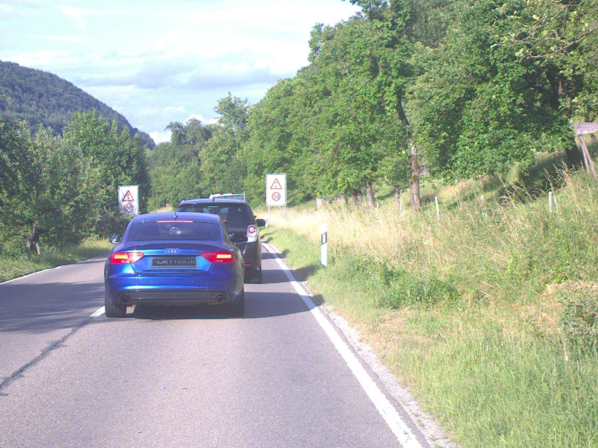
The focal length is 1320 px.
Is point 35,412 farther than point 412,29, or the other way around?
point 412,29

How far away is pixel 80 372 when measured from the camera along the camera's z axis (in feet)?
38.4

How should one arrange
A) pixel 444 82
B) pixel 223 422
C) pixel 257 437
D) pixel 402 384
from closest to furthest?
pixel 257 437 → pixel 223 422 → pixel 402 384 → pixel 444 82

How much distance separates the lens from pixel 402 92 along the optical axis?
4177cm

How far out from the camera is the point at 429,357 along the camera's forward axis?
476 inches

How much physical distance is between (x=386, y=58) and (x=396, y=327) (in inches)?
1126

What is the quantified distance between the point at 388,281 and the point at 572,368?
11651mm

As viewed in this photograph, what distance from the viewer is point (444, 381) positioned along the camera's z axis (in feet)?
34.3

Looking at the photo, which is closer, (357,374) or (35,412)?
(35,412)

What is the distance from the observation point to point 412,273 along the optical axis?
68.3 ft

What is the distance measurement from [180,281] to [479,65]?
21.4 m

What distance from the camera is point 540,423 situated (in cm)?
828

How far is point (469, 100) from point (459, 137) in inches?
56.8

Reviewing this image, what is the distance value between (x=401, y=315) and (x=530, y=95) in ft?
69.5

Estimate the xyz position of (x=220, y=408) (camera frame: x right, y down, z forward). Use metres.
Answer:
(-0.58, 1.36, 9.74)

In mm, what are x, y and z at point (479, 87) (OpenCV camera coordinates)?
(5127, -3875, 37629)

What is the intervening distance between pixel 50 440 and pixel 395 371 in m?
4.52

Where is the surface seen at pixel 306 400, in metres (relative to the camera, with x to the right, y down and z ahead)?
(0.05, 1.36, 10.19)

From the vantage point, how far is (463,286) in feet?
62.1

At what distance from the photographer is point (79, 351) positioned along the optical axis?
13.4m

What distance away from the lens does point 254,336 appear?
589 inches

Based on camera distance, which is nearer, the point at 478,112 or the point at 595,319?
the point at 595,319

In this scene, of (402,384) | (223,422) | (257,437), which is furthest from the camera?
(402,384)
